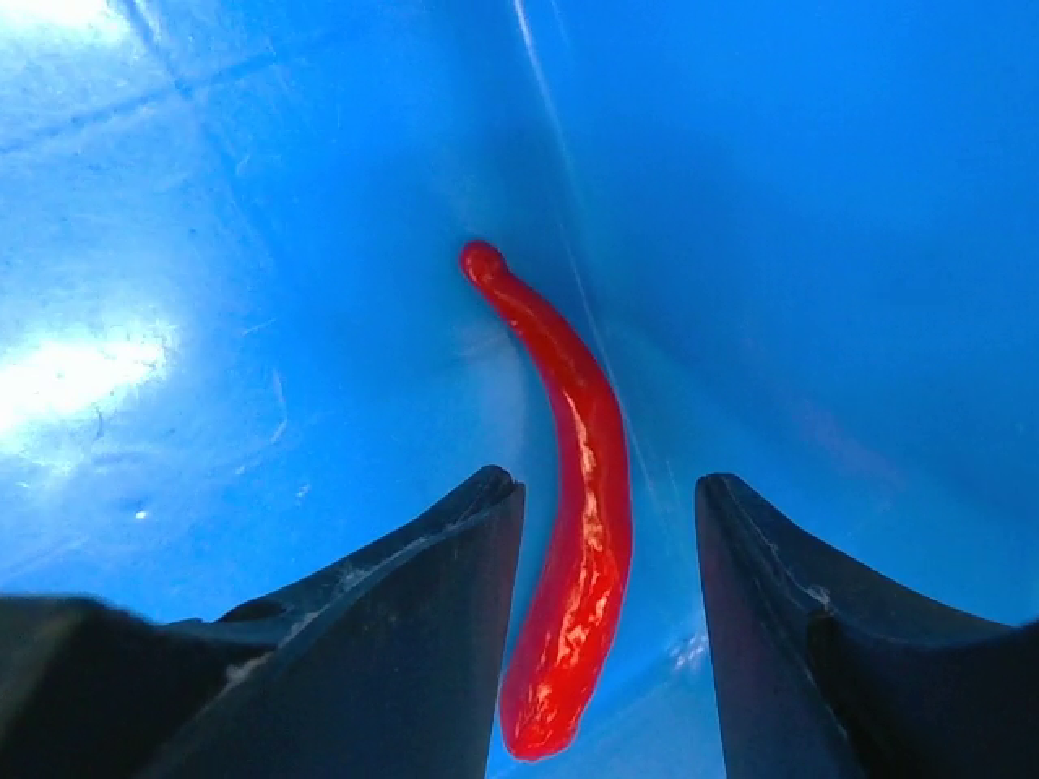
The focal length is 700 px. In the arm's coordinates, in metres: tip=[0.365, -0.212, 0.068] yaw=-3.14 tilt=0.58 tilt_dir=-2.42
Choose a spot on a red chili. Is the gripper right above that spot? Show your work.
Red chili: at (578, 599)
Going straight down, the gripper lands at: (537, 386)
Error right in the picture: about 0.002 m
Error up in the picture: about -0.061 m
Picture right, in the arm's axes = (cos(yaw), sin(yaw)) = (cos(-3.14), sin(-3.14)) = (-1.000, -0.002)
Picture up, in the arm's axes = (-sin(yaw), cos(yaw)) = (0.002, -1.000)
Move = error right * picture right + error up * picture up = 0.002 * (-1.000, -0.002) + (-0.061) * (0.002, -1.000) = (-0.002, 0.061) m
Goal = tip + move = (0.365, -0.212) + (-0.002, 0.061) = (0.363, -0.151) m
Length of the move = sqrt((-0.002)^2 + 0.061^2) = 0.061 m
Lined up (within 0.02 m)? 0.061 >= 0.02, so no
